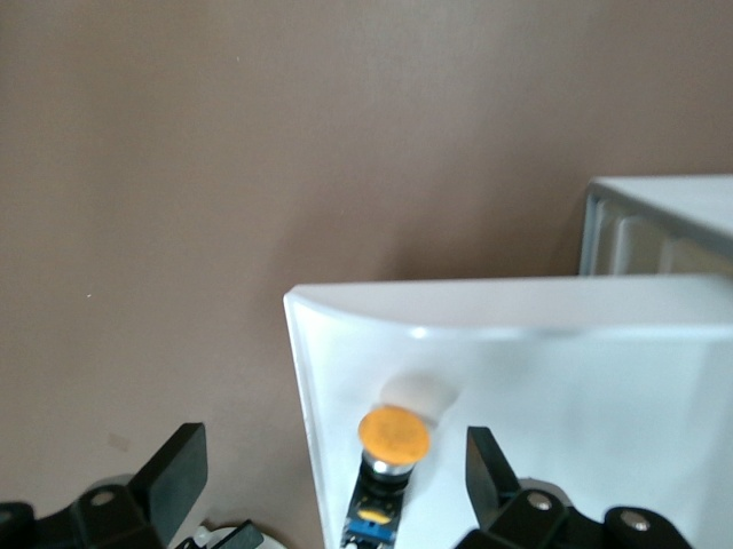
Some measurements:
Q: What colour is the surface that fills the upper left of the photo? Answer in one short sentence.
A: The surface is brown.
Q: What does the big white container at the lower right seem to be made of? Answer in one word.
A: Plastic
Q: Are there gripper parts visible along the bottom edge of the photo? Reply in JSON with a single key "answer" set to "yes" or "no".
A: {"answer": "yes"}
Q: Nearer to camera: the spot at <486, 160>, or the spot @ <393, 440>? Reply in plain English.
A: The spot @ <393, 440> sits closer.
